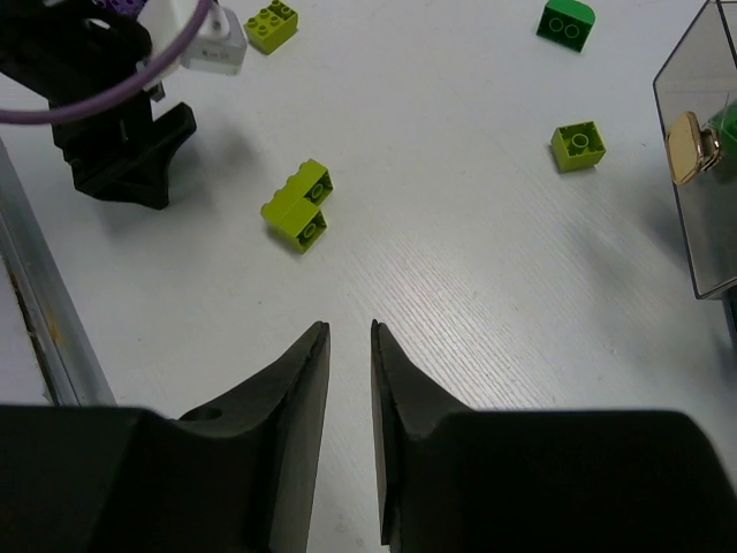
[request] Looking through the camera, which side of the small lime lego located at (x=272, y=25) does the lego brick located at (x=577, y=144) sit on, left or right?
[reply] right
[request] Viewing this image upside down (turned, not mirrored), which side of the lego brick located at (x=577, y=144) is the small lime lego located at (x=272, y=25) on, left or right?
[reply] right
